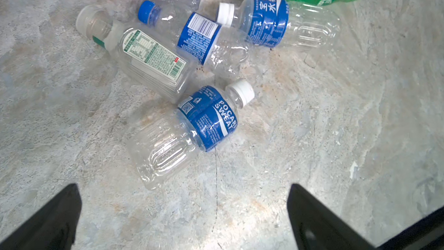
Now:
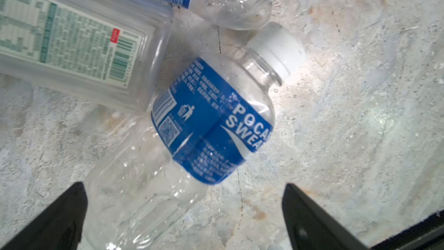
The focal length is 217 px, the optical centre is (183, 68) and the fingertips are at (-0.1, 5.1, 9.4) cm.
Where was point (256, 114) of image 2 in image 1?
[229, 106]
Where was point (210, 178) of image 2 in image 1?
[204, 133]
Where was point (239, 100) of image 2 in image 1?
[222, 99]
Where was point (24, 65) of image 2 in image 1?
[137, 62]
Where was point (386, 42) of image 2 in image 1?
[303, 111]
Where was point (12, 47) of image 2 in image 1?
[136, 54]
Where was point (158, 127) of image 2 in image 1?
[181, 108]
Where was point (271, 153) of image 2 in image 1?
[239, 168]
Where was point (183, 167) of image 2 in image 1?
[191, 123]
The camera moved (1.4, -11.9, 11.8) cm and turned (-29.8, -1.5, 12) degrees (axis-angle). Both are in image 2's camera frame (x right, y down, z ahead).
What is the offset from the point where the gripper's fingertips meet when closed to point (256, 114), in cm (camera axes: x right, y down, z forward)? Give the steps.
Match in image 1: (229, 106)
Lens distortion: small
Corrected for the turn = (229, 106) rotated by (29.8, 1.5, -12) degrees = (233, -22)
Parallax in y = -22 - 114 = -136 px
Pixels from centre = -22 - 68 = -90 px
Depth = (focal length * move down - pixels from centre * move ahead) / parallax = (217 * (-11.9) - (-90) * 11.8) / (-136) = (-2582.3 - (-1062)) / (-136) = -1520.3 / (-136) = 11.2 cm
Right of the camera ≈ 3.7 cm
Down from the camera ≈ 2.2 cm
From the fingertips = (right, down, depth) - fingertips = (3.7, 2.2, 11.2) - (-0.1, 5.1, 9.4) = (3.8, -2.9, 1.8) cm
If I closed now, would that point be between the fingertips? no
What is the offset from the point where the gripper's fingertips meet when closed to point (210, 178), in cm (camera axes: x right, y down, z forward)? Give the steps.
Match in image 1: (204, 133)
Lens distortion: small
Corrected for the turn = (204, 133) rotated by (29.8, 1.5, -12) degrees = (211, 12)
Parallax in y = 12 - 178 = -166 px
Pixels from centre = 12 - 68 = -56 px
Depth = (focal length * move down - pixels from centre * move ahead) / parallax = (217 * (-11.9) - (-56) * 11.8) / (-166) = (-2582.3 - (-660.8)) / (-166) = -1921.5 / (-166) = 11.6 cm
Right of the camera ≈ 1.4 cm
Down from the camera ≈ 5.5 cm
From the fingertips = (right, down, depth) - fingertips = (1.4, 5.5, 11.6) - (-0.1, 5.1, 9.4) = (1.5, 0.4, 2.2) cm
If I closed now, would that point be between the fingertips? no
